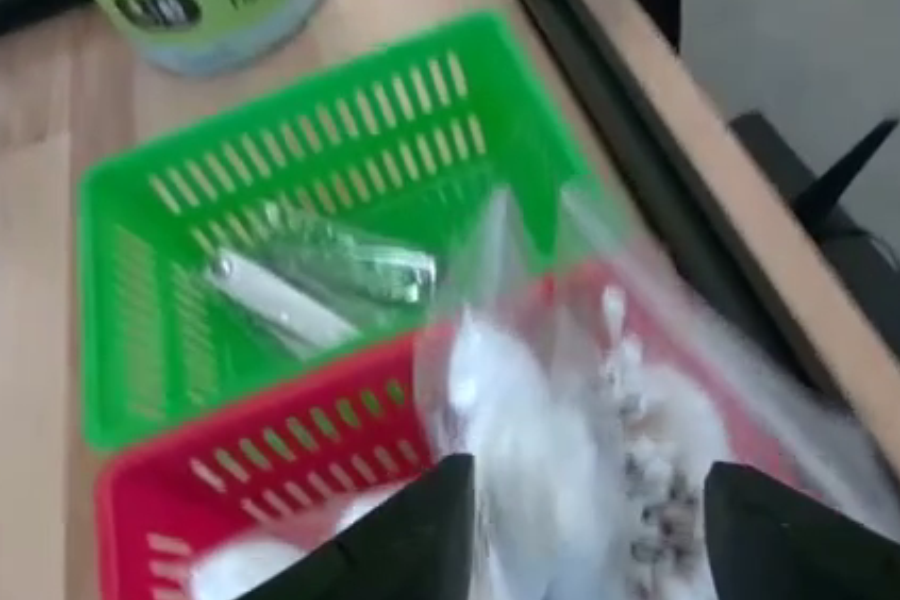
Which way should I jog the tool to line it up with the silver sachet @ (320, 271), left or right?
Left
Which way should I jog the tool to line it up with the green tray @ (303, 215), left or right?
Left
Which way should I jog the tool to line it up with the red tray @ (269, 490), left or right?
Left
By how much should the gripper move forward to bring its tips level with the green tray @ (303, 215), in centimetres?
16.6 centimetres
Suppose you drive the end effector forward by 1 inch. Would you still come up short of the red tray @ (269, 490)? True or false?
True
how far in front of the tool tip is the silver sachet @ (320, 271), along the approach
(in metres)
0.151 metres
